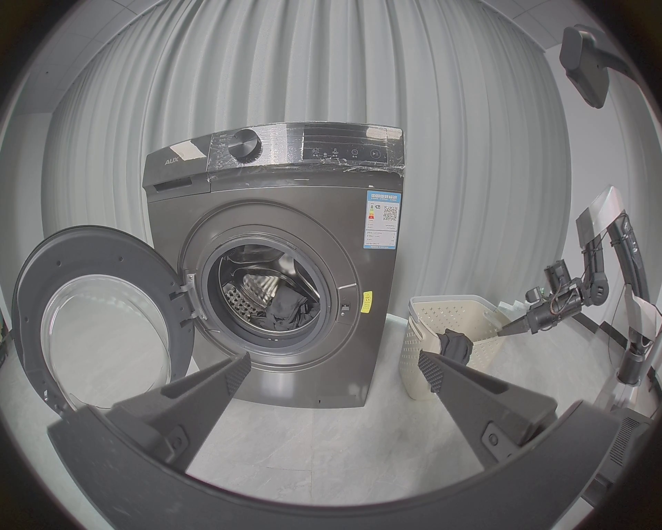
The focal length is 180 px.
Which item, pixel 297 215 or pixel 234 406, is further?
pixel 234 406

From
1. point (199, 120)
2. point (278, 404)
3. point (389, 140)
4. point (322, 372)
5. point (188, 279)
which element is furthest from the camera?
point (199, 120)

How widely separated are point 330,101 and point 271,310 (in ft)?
3.195

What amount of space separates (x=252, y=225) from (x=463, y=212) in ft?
3.588

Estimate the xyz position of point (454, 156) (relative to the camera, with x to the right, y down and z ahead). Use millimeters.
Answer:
(661, -577, 749)

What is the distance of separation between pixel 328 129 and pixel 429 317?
0.764 m

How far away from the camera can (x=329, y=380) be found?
480mm

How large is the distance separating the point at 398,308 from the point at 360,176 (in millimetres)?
978

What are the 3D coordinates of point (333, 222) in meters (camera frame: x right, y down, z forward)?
(0.006, -0.078, 0.332)

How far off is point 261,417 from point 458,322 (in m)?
0.915

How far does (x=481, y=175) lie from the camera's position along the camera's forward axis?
2.521ft

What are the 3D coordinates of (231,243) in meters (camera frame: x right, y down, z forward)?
(-0.207, -0.043, 0.346)

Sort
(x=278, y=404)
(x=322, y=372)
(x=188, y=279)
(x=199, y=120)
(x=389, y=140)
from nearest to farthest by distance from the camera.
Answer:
1. (x=389, y=140)
2. (x=188, y=279)
3. (x=322, y=372)
4. (x=278, y=404)
5. (x=199, y=120)

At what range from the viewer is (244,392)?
1.697 ft

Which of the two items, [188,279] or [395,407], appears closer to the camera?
[188,279]

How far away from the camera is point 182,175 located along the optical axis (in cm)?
28.0

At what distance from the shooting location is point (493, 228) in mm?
882

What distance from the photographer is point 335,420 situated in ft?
1.675

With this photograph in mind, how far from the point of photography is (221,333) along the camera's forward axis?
43.6 centimetres

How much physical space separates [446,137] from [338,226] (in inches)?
36.11

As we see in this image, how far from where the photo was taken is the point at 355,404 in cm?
53.6

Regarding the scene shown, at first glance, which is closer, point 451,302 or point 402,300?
point 451,302

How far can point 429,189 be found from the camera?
81.3 centimetres
